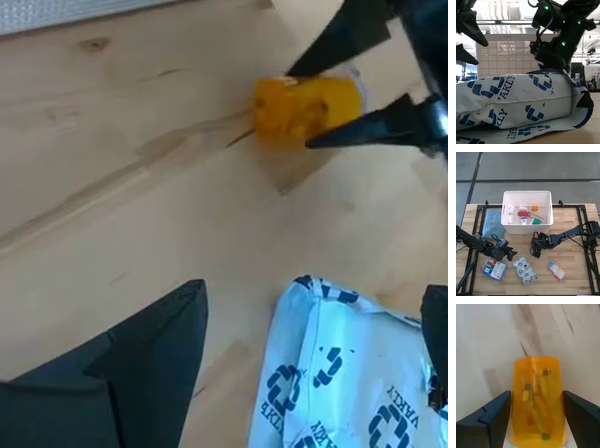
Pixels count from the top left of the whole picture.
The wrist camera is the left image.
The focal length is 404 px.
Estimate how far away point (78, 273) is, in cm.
18.9
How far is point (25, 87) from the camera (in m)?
0.203
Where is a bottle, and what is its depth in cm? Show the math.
Location: (300, 106)
Opposite edges: (253, 115), (360, 109)
Apparent size = sqrt((360 - 253)**2 + (115 - 109)**2) = 107 px
Actual size ~ 7.0 cm
Distance from the camera = focal length * actual size / apparent size = 404 * 7.0 / 107 = 26.4 cm
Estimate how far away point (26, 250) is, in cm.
18.1
